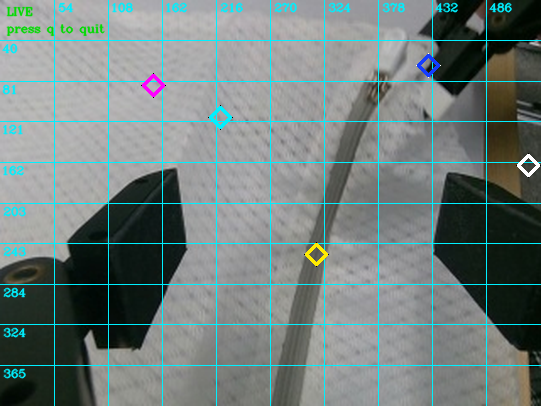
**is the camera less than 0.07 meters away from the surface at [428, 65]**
Nope

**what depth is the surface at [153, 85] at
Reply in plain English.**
Roughly 0.211 meters from the viewpoint.

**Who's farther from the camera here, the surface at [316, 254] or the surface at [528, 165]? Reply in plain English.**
The surface at [528, 165] is farther.

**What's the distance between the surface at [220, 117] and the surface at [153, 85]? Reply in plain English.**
I get 0.059 meters.

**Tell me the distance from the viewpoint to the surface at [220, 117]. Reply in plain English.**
That's 0.179 meters.

